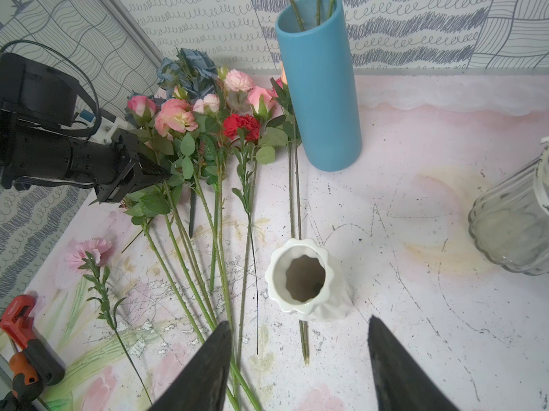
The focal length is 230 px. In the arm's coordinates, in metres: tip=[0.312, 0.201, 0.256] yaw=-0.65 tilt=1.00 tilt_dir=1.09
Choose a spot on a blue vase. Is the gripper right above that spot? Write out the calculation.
Blue vase: at (314, 50)
Spot straight below the gripper: (344, 338)
Error right in the picture ~ 0.007 m, after correcting for the viewing angle (in raw pixels, the point is left of the landing spot)
Error up in the picture ~ 0.235 m
Picture right, in the arm's axes = (cos(yaw), sin(yaw)) = (cos(-0.65), sin(-0.65)) = (0.796, -0.605)
Picture up, in the arm's axes = (-sin(yaw), cos(yaw)) = (0.605, 0.796)
Move = error right * picture right + error up * picture up = 0.007 * (0.796, -0.605) + 0.235 * (0.605, 0.796) = (0.148, 0.183) m
New position = tip + move = (0.312, 0.201) + (0.148, 0.183) = (0.460, 0.384) m
Length of the move = sqrt(0.148**2 + 0.183**2) = 0.235 m
Lined up (within 0.02 m)? 0.235 >= 0.02, so no
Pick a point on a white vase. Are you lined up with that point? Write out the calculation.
White vase: at (319, 307)
Spot straight below the gripper: (344, 338)
Error right in the picture ~ -0.004 m
Error up in the picture ~ 0.016 m
Picture right, in the arm's axes = (cos(yaw), sin(yaw)) = (cos(-0.65), sin(-0.65)) = (0.796, -0.605)
Picture up, in the arm's axes = (-sin(yaw), cos(yaw)) = (0.605, 0.796)
Move = error right * picture right + error up * picture up = -0.004 * (0.796, -0.605) + 0.016 * (0.605, 0.796) = (0.006, 0.015) m
New position = tip + move = (0.312, 0.201) + (0.006, 0.015) = (0.318, 0.216) m
Length of the move = sqrt(0.006**2 + 0.015**2) = 0.016 m
Lined up (within 0.02 m)? 0.016 < 0.02, so yes
